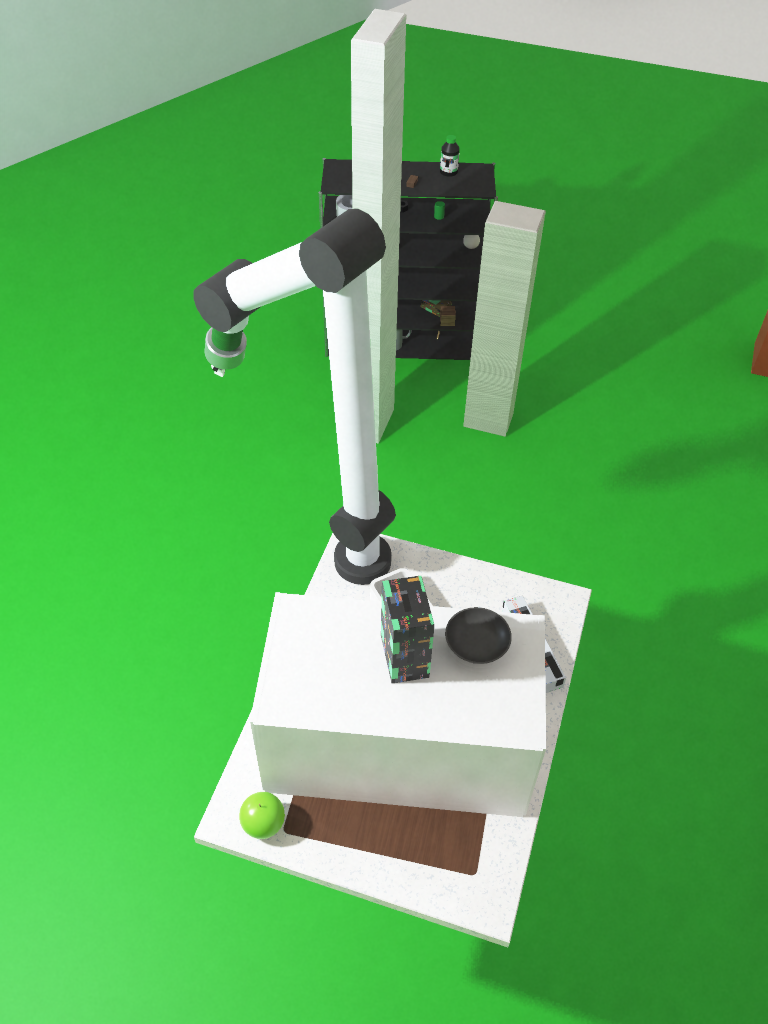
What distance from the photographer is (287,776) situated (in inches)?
69.36

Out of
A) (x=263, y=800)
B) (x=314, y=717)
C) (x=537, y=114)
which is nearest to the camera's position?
(x=314, y=717)

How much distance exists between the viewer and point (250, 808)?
1.730 meters

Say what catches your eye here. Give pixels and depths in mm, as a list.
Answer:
- box (406, 629): 1550 mm

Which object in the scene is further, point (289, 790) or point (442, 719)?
point (289, 790)

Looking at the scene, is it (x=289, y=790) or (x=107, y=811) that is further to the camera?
(x=107, y=811)

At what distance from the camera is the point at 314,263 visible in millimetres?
1552

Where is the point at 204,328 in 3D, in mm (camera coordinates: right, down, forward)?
(-680, -695, 3770)

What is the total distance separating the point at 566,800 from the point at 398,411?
1.492m

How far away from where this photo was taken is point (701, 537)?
315.8cm

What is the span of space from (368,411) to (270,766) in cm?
65.0

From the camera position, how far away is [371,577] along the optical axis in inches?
82.87

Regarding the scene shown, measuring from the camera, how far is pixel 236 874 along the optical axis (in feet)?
8.061

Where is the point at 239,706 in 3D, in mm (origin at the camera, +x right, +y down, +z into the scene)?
(-400, 538, 2752)

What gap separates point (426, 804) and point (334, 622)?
1.232 feet

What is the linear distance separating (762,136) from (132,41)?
2.966 m

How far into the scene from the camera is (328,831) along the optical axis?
1.779 metres

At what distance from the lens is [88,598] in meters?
2.975
